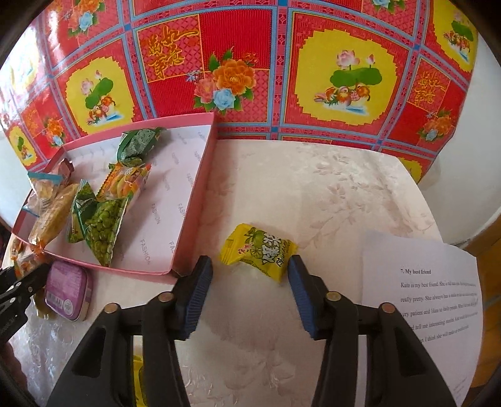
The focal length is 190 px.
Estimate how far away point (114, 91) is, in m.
0.150
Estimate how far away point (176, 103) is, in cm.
17.7
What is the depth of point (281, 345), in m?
0.095
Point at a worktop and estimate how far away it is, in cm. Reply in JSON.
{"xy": [313, 194], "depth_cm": 16.0}
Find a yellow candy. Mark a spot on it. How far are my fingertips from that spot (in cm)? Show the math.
Where the fingertips would meet: at (252, 262), depth: about 12.9 cm
Yellow candy: at (258, 250), depth: about 11.6 cm
Ahead = object depth - fingertip depth = 11.6 - 12.9 = -1.3 cm
Right of the fingertips: about 0.4 cm
Down from the fingertips: about -1.1 cm
Straight-line distance = sqrt(ahead^2 + right^2 + down^2) = sqrt((-1.3)^2 + 0.4^2 + (-1.1)^2) = 1.7 cm
